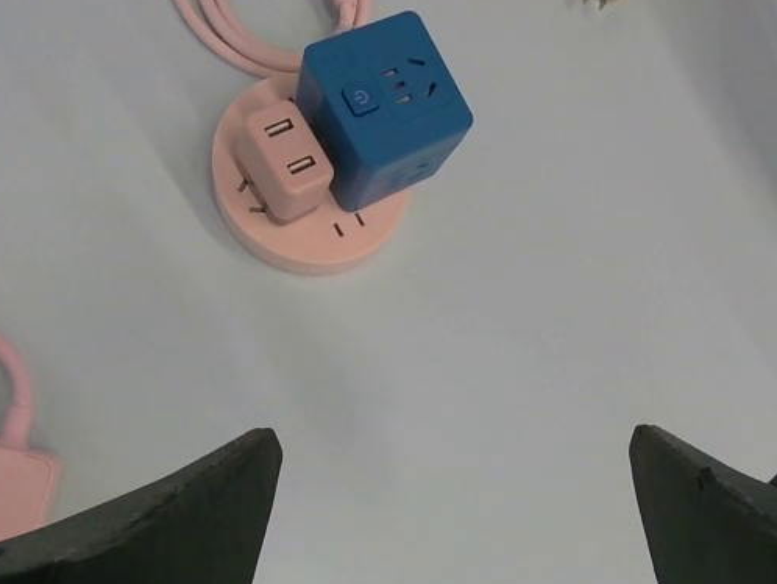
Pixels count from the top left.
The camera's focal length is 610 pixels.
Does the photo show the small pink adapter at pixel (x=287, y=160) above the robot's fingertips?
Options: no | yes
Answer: yes
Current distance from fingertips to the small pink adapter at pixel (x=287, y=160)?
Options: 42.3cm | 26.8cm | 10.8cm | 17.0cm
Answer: 17.0cm
